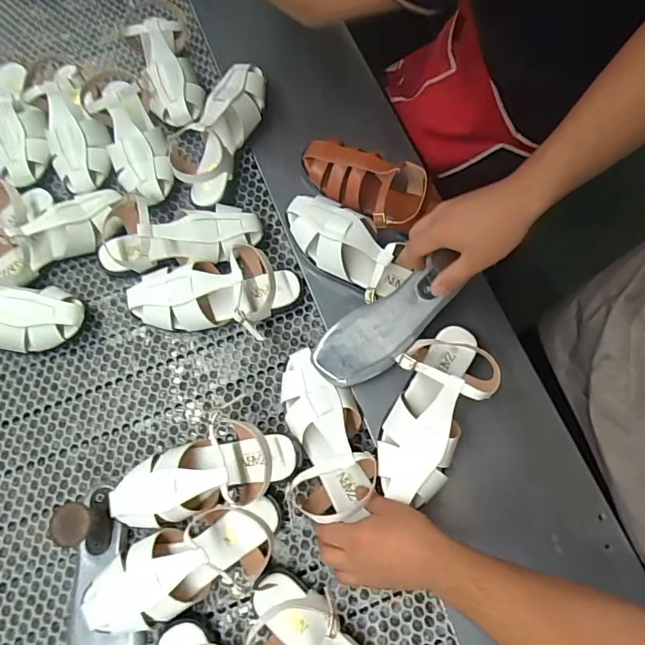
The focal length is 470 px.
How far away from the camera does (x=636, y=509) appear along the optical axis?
0.543 meters

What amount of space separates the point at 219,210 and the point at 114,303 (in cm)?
21.4

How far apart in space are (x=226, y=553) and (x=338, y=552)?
0.148 m

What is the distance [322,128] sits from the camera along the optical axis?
0.809 meters

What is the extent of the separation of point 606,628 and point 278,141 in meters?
0.769

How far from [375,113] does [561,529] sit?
2.268 ft

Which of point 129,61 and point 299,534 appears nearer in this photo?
point 299,534

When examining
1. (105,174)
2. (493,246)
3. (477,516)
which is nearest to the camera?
(493,246)

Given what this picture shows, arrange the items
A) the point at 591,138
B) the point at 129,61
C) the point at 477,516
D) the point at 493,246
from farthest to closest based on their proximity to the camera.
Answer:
the point at 129,61
the point at 477,516
the point at 493,246
the point at 591,138

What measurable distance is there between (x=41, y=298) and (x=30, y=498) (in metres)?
0.269

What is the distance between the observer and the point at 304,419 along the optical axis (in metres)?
0.605

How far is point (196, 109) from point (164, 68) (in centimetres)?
8.5

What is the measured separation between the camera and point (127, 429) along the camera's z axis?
2.148 feet

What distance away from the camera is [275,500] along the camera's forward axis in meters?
0.600

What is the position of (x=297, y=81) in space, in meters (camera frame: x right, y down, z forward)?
(-0.040, -0.387, 0.751)

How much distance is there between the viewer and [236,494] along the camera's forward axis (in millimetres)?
601

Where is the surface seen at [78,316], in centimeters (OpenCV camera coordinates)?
(-34.0, -0.8, 65.4)

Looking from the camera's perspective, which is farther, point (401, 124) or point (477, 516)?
point (401, 124)

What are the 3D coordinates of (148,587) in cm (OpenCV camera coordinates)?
(-19.9, 30.2, 53.3)

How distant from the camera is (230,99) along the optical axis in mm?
701

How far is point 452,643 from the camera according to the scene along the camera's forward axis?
1.827 feet

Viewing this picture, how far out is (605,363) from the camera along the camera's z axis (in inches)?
23.03

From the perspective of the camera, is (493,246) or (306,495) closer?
(493,246)
